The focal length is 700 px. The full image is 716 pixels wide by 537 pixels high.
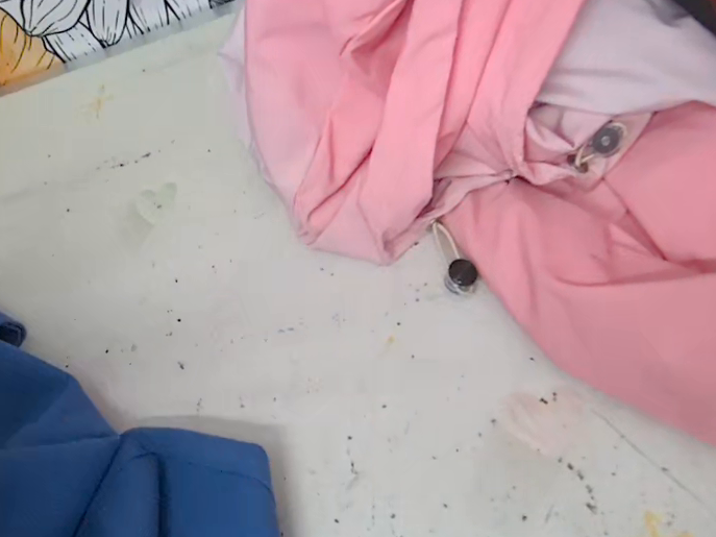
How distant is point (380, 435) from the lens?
0.350m

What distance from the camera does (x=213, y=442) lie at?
35.0 centimetres

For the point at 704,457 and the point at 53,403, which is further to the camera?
the point at 53,403

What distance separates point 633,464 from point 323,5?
0.789 feet

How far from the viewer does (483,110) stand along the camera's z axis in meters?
0.349

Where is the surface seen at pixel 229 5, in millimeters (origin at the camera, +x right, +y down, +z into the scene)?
(-113, -208, 608)

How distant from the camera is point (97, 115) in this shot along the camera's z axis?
559mm

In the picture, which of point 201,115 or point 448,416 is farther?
point 201,115

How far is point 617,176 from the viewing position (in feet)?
1.207

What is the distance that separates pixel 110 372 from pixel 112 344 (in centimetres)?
2.0

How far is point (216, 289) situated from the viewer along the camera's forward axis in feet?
1.404

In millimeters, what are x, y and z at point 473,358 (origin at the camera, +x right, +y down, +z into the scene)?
(56, 44, 358)

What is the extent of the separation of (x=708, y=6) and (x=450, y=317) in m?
0.174

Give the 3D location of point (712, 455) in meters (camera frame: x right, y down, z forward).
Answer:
(0.147, 0.075, 0.307)

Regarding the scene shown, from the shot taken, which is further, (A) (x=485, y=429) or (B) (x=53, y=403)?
(B) (x=53, y=403)

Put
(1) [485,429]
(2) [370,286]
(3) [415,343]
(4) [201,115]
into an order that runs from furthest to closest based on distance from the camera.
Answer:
(4) [201,115] → (2) [370,286] → (3) [415,343] → (1) [485,429]

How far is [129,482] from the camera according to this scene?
33.7 cm

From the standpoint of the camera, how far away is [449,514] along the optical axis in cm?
32.1

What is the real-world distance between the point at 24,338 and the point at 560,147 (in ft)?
1.154

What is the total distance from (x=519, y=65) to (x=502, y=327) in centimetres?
11.8

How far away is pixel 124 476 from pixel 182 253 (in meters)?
0.154

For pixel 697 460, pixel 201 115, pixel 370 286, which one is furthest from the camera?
pixel 201 115

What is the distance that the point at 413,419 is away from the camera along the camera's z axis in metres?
0.349
